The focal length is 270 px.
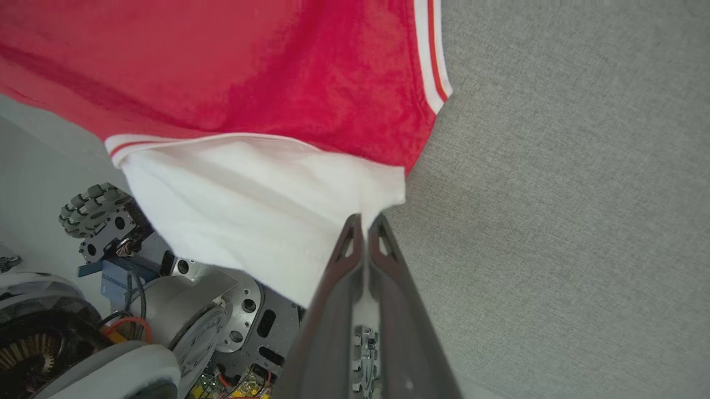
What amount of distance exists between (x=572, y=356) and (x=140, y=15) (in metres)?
0.379

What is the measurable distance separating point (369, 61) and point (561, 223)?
0.157 metres

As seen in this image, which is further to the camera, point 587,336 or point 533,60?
point 587,336

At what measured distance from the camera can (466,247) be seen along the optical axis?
0.604 ft

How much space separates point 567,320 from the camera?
18.1cm

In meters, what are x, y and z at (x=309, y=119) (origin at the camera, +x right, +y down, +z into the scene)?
(-0.029, -0.050, 0.174)

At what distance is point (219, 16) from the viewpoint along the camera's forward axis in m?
0.170

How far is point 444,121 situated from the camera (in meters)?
0.171

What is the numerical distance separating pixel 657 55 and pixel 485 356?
22.2 cm

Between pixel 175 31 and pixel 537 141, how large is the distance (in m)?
0.243

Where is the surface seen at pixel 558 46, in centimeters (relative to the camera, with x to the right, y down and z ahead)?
(12.0, -9.0, 15.6)

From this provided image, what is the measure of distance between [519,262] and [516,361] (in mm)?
76

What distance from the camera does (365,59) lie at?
0.539ft

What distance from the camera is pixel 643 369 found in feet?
0.593

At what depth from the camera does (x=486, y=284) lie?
18.7cm

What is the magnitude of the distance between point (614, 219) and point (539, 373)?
0.120 m

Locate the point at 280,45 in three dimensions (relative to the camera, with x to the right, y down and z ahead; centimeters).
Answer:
(-4.6, -9.4, 16.6)

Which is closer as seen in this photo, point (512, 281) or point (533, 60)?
point (533, 60)

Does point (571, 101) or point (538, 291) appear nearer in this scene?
point (571, 101)

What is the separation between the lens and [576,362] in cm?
18.4

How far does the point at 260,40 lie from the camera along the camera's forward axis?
0.166 metres
